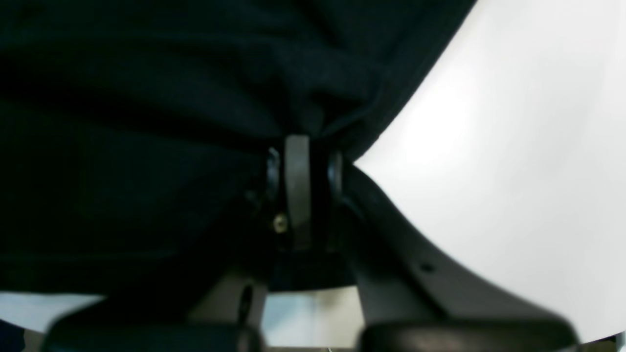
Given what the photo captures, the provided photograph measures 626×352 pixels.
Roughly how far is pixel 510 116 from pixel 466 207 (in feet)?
0.16

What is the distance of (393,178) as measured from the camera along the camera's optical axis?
127 mm

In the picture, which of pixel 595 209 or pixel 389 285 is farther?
pixel 595 209

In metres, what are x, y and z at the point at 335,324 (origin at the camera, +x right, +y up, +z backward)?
(0.010, -0.073, -0.131)

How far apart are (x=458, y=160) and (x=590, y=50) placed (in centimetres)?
8.7

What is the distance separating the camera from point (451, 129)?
0.13 metres

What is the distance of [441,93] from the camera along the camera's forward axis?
12.4 centimetres

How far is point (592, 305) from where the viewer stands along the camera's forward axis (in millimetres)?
155

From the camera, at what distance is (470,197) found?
134 millimetres

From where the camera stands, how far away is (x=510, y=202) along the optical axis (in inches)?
5.41

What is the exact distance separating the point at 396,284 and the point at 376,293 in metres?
0.01

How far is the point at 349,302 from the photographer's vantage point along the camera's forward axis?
131 mm

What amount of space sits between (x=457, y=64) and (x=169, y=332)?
5.61 inches

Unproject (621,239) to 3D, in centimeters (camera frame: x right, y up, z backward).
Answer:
(17.7, -3.6, -15.0)

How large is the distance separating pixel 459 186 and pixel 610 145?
89 millimetres

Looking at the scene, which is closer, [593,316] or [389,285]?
[389,285]

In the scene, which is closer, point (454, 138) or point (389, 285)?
point (389, 285)

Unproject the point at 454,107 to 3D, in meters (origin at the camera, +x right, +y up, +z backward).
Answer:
(0.066, 0.033, -0.126)

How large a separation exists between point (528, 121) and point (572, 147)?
0.03 m

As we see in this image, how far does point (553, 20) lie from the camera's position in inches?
4.93

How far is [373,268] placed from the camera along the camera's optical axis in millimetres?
72
